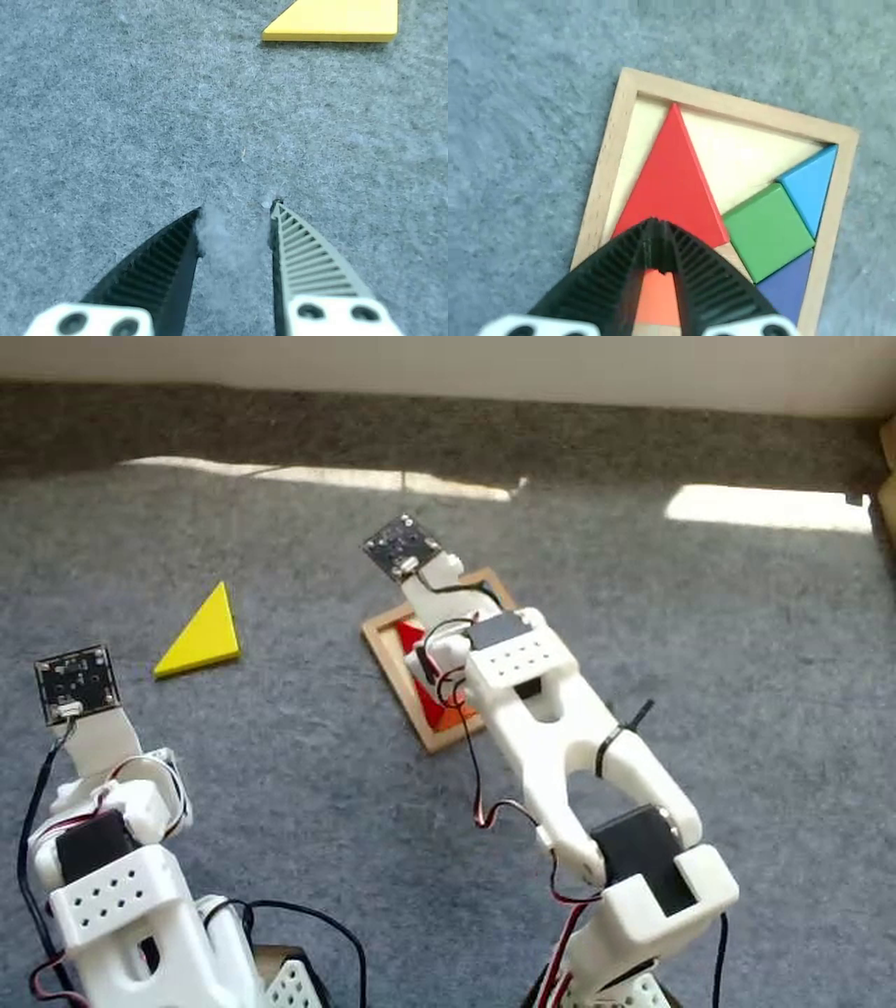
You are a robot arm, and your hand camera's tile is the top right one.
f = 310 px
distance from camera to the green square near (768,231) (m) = 0.155
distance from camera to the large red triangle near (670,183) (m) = 0.151
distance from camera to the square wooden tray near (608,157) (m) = 0.150
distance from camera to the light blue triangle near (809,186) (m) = 0.159
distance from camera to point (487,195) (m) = 0.151
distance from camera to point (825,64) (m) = 0.173
